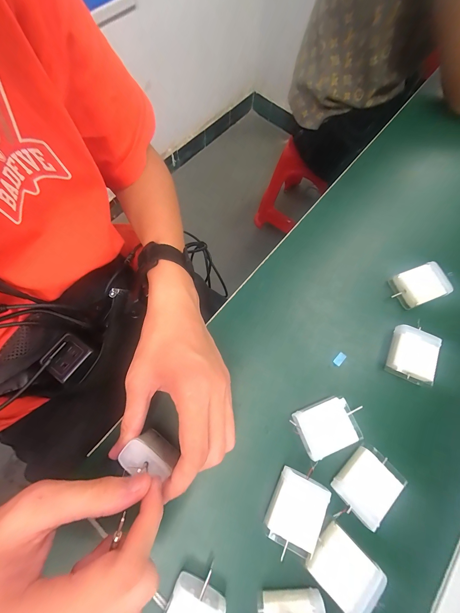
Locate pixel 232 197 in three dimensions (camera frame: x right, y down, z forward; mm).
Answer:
(16, -583, 1273)

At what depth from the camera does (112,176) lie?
29.3 cm

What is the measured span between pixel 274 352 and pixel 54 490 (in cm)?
20.2

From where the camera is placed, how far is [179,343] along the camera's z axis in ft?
0.64

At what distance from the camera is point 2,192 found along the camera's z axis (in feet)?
0.67

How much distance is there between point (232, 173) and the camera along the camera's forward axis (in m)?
1.27

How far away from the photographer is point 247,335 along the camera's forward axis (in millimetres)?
265

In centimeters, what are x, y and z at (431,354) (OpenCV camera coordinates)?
(20.3, 4.8, 24.2)

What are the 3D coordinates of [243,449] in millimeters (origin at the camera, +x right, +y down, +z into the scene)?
(13, 134, 224)

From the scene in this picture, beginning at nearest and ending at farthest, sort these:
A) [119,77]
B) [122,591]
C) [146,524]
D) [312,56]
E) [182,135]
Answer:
[122,591] → [146,524] → [119,77] → [312,56] → [182,135]

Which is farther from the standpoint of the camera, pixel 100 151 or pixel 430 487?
pixel 100 151

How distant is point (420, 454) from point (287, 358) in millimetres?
161

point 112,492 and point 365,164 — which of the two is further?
point 365,164

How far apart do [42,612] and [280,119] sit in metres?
1.69

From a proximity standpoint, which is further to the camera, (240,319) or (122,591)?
(240,319)

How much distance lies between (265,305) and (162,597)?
26.7cm

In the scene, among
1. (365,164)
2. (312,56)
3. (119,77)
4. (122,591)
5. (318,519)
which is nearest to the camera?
(122,591)

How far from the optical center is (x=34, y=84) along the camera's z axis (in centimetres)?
18.6

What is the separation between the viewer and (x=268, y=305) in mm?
275

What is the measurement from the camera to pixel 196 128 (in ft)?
3.95

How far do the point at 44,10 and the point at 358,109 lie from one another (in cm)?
62.5

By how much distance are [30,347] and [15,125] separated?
233mm

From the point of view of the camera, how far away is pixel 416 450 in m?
0.24
